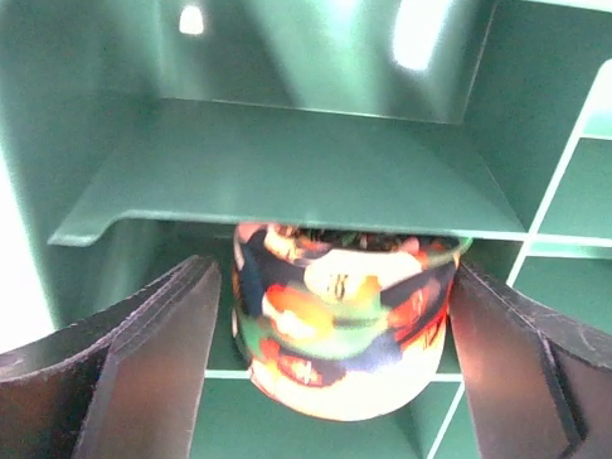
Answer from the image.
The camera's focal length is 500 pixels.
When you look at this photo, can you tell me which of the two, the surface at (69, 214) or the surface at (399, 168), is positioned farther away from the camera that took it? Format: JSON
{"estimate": "surface at (399, 168)"}

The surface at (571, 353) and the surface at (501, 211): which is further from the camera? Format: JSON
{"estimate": "surface at (501, 211)"}

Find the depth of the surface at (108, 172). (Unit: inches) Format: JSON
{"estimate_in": 5.4}

